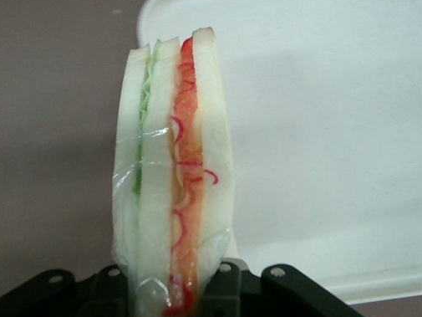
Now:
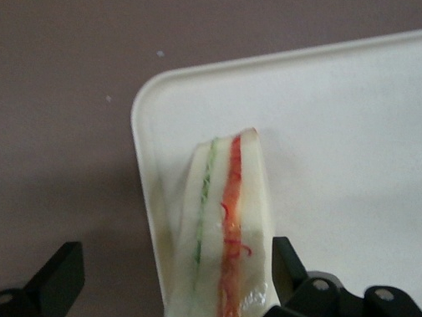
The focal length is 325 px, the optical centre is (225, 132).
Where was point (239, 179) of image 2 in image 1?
moved
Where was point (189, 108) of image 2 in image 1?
[194, 22]
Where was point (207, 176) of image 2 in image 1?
moved
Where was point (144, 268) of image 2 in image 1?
hidden
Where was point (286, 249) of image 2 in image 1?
on the gripper
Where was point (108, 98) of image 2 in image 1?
[115, 10]
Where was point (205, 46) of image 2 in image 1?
out of view
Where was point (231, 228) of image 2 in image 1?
moved
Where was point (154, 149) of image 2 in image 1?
hidden
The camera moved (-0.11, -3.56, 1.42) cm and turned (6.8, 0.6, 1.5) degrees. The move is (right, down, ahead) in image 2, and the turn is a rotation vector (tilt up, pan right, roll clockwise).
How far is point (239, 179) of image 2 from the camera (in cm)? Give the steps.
Match in image 1: it moved, so can't triangulate
Depth by eye ≈ 20.3 cm
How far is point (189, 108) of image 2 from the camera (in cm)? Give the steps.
Match in image 1: (194, 22)
Lens distortion: small
Corrected for the turn = (194, 22) rotated by (-6.8, -0.6, -1.5) degrees = (189, 64)
Shift in y = 64 - 108 = -44 px
Pixels from centre = 64 - 132 = -68 px
Depth = (focal length · move down - pixels from centre · move ahead) / shift = (325 · (-3.56) - (-68) · 1.42) / (-44) = (-1157 - (-96.56)) / (-44) = -1060.44 / (-44) = 24.1 cm
